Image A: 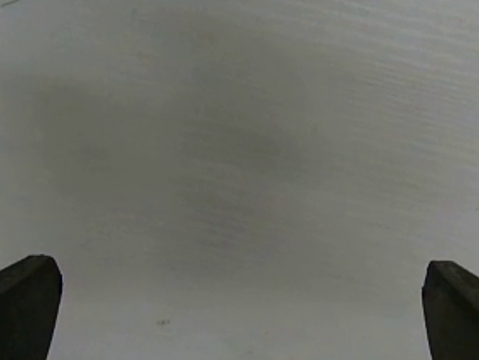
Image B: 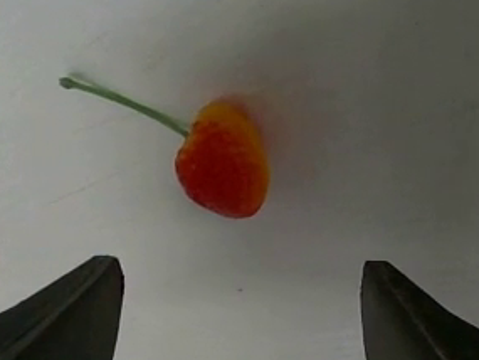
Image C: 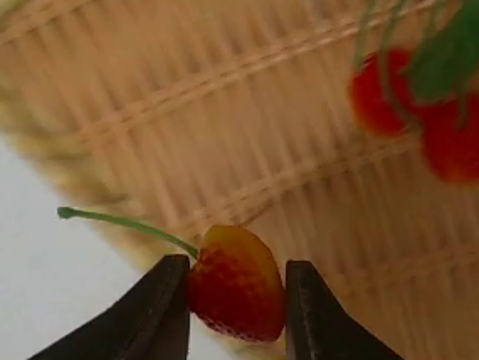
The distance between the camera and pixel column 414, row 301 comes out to 204 mm.
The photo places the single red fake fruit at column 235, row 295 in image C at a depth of 133 mm.
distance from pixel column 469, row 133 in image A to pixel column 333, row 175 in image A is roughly 48 mm
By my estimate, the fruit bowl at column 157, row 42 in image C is 194 mm from the camera.
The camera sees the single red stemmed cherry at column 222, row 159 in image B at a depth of 147 mm.
